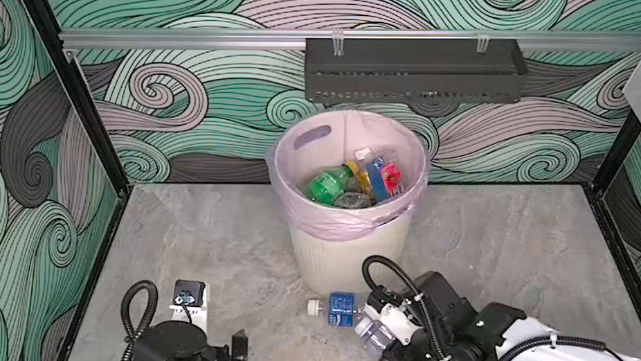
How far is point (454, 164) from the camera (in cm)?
123.0
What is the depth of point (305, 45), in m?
0.938
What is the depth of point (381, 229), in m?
0.832
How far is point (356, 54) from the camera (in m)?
0.970
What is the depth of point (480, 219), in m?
1.175
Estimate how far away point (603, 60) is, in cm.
101.9
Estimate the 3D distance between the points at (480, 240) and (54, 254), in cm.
89.3
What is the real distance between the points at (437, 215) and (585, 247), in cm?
33.4
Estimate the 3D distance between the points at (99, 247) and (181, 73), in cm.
45.2
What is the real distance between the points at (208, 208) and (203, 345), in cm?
70.6
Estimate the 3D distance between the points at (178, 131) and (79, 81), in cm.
21.9
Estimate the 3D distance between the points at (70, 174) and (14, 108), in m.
0.201
